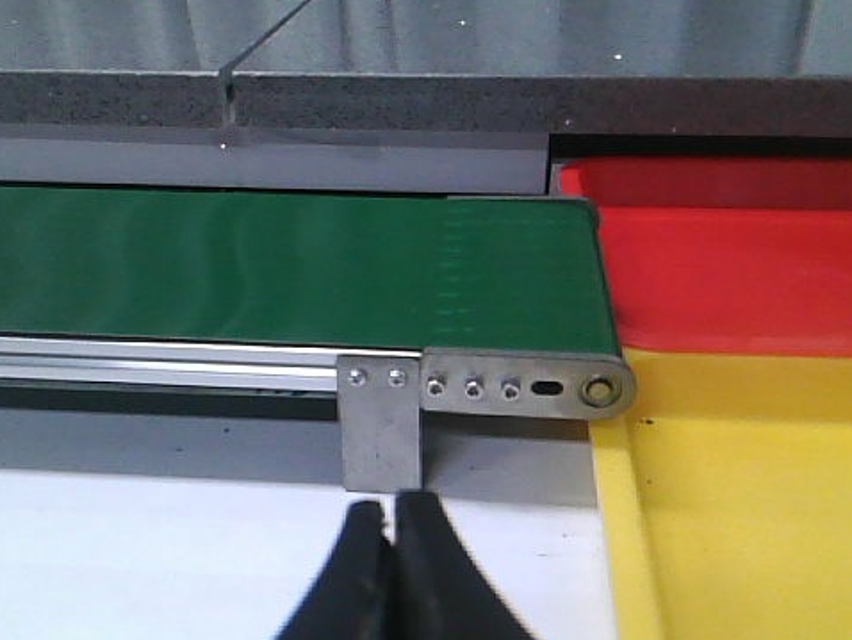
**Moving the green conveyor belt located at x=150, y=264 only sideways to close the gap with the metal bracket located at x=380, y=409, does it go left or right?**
Right

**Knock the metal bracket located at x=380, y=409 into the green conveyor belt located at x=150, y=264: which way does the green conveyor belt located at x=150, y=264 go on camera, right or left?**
Left

